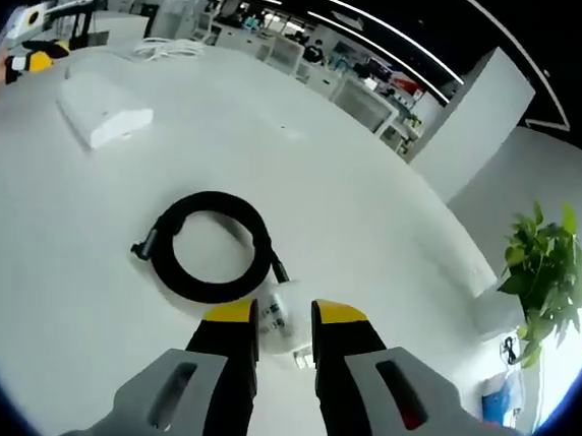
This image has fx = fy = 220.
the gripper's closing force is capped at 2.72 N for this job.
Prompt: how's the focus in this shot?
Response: a bit soft and blurry

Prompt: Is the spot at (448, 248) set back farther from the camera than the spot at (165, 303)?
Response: yep

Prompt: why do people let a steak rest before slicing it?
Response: resting helps the meat hold on to its juices when it's cut.

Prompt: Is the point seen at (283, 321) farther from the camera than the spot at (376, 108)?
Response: nope

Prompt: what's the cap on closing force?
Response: 2.72 N

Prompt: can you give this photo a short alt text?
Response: a gripper with yellow-tipped fingers reaches over a white table with a coiled black cable on it.

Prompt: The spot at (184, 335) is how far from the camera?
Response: 12.1 centimeters

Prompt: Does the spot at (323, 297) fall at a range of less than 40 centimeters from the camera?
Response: yep

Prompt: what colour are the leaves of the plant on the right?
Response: green

